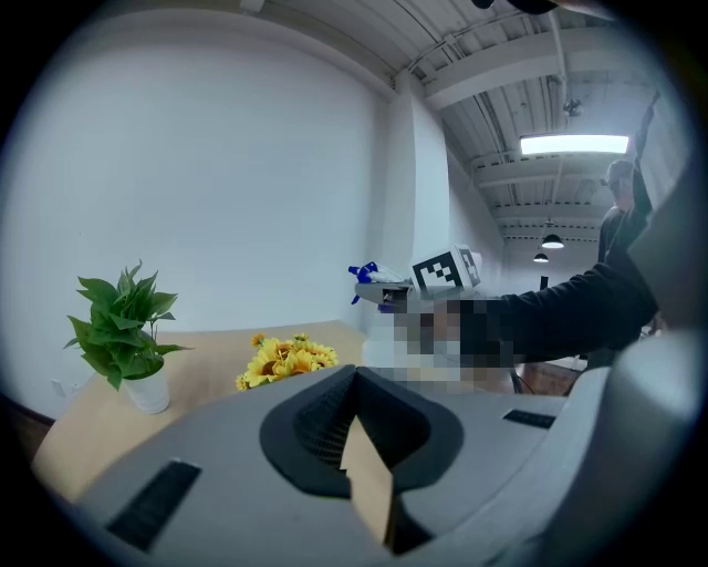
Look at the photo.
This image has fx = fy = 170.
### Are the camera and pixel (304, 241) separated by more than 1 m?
no

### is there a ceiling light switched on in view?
Yes, it's on.

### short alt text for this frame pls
Wrist view of tabletop with plant and flowers

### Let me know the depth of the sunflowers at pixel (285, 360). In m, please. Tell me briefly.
Close to 0.33 m.

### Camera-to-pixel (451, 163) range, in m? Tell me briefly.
About 2.15 m from the camera.

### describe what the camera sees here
A fisheye view over a gripper shows a wooden table with a leafy potted plant and yellow flowers, a dark-sleeved arm with a marker cube near its hand, and a person in the background with an arm raised.

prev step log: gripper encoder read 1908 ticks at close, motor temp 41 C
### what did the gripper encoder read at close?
It read 1908 ticks at close.

